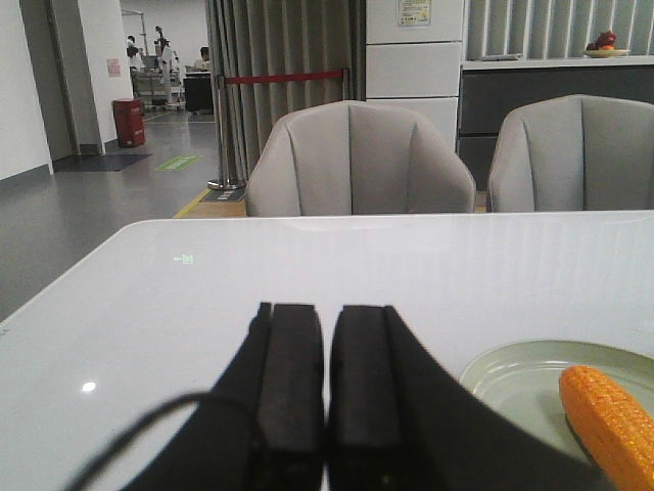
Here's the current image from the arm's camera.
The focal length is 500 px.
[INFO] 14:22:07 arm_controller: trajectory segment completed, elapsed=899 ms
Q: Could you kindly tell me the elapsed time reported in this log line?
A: 899 ms
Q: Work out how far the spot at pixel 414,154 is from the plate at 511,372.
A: 28.9 in
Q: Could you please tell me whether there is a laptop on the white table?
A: No, there isn't.
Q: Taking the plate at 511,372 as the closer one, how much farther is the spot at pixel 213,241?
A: 14.0 in
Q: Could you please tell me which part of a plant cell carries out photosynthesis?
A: The chloroplast
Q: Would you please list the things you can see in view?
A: A white table, a plate, an orange object, beige chairs, curtains, cabinets, a red bin and a black gripper.
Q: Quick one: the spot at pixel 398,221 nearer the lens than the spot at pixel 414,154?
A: yep
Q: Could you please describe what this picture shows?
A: A dark gripper reaches over a white table with an orange object on a pale green plate, with beige chairs, a grey curtain and a corridor in the background.
